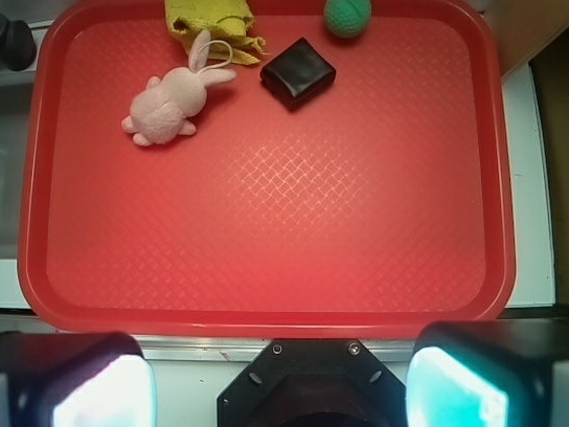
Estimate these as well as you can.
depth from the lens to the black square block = 11.2in
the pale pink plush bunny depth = 10.6in
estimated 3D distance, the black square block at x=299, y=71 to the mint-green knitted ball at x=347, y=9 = 2.6in
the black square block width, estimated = 2.0in
